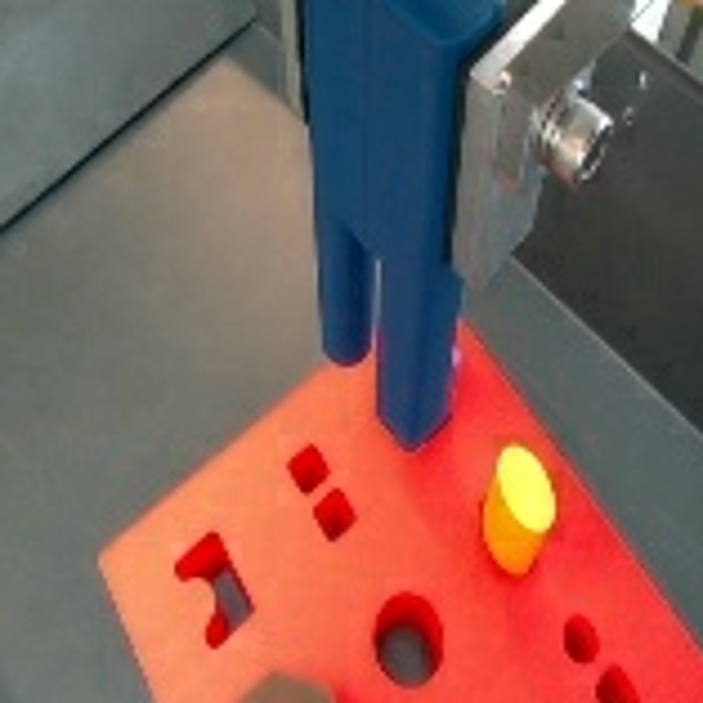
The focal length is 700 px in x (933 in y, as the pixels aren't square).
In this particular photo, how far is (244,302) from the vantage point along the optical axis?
1.624 feet

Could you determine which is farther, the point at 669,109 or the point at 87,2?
the point at 87,2

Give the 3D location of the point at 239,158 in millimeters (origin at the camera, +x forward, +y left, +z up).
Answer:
(546, 88, 114)

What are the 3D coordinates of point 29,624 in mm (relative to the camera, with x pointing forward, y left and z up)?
(411, 184, -117)

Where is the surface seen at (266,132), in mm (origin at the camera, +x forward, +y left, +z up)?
(556, 68, 133)

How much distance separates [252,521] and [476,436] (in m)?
0.130

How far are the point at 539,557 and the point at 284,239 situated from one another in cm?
25.1

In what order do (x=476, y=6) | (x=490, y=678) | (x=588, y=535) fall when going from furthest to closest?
(x=588, y=535) > (x=490, y=678) > (x=476, y=6)

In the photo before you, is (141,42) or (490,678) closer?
(490,678)

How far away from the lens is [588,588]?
369mm

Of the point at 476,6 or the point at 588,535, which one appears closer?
the point at 476,6

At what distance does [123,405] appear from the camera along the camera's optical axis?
18.27 inches

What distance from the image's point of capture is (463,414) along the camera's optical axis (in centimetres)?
40.7

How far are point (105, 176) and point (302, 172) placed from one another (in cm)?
15.2

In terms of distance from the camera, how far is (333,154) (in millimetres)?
143

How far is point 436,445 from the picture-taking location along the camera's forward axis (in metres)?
0.399

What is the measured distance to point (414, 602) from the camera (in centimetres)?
37.5

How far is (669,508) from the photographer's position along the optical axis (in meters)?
0.438

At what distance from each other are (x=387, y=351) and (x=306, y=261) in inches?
13.70

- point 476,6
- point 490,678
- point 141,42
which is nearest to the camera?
point 476,6

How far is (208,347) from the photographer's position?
481mm

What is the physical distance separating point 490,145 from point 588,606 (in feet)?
0.990

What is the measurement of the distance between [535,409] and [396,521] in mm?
132
